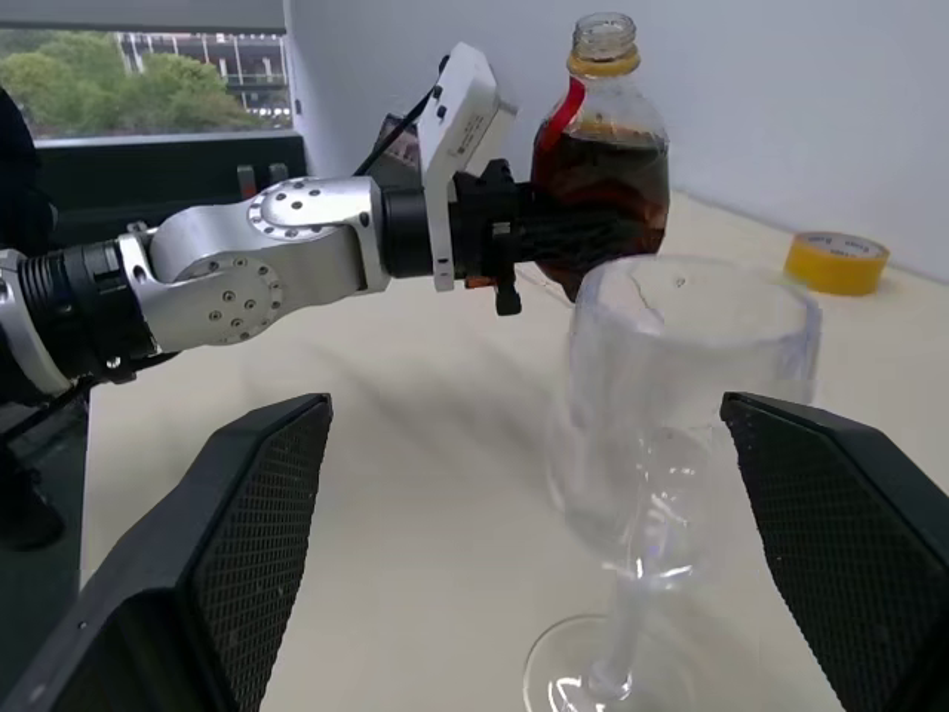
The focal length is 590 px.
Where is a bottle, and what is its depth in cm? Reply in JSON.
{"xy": [601, 144], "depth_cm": 26.0}
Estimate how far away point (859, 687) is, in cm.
6.9
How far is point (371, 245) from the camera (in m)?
0.281
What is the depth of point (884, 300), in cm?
55.1
